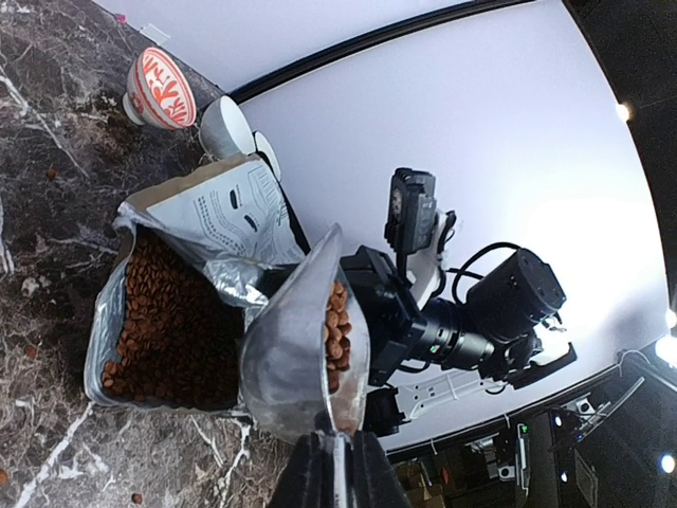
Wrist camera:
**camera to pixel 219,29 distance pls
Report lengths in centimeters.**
The camera is 57.4cm from pixel 219,29.

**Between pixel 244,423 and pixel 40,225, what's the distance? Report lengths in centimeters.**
I get 31.0cm.

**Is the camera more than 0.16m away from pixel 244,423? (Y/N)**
Y

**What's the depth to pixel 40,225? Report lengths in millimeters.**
Looks like 218mm.

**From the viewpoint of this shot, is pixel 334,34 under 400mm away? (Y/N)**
N

